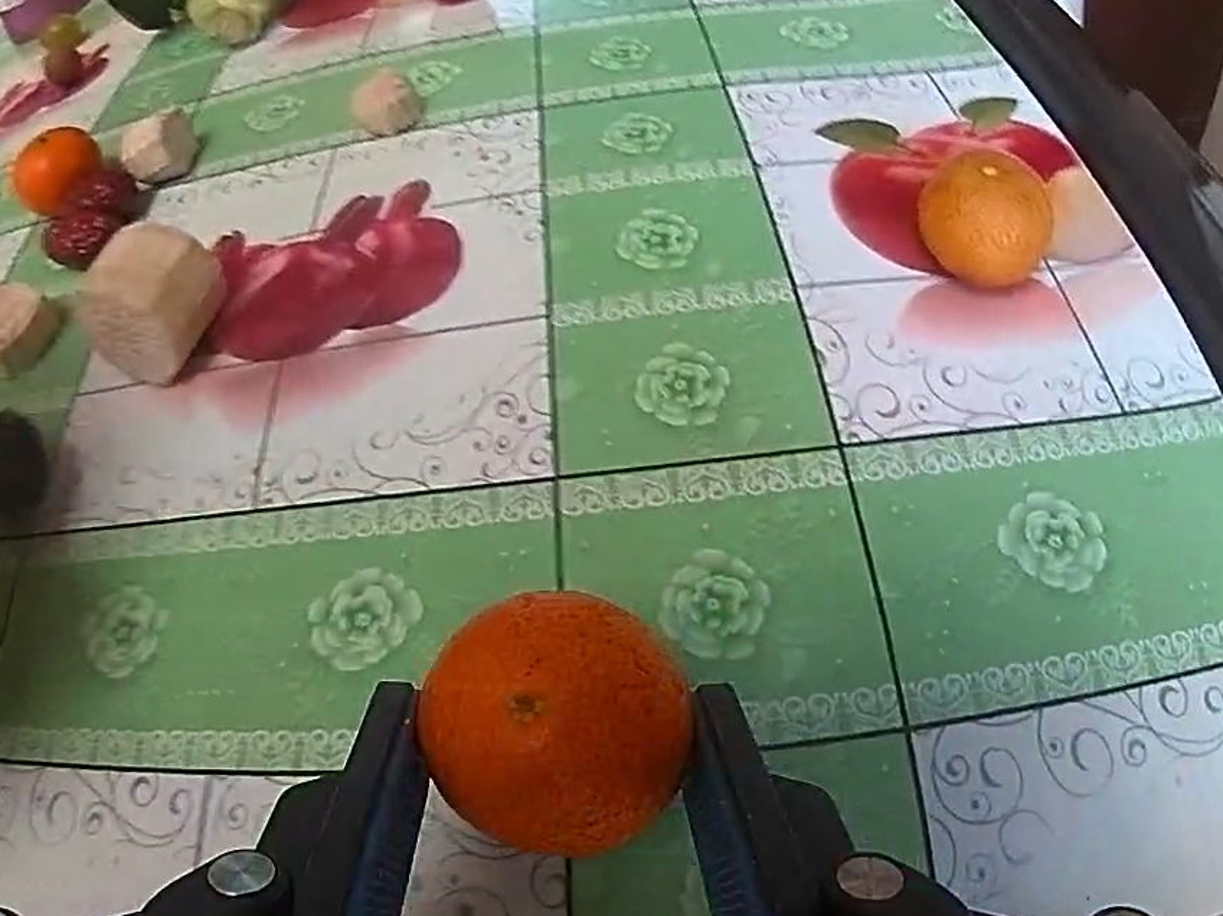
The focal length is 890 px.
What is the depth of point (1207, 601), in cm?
13.5
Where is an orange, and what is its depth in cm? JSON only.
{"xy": [559, 722], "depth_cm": 10.2}
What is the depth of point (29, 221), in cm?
28.9
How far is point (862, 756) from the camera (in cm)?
13.6
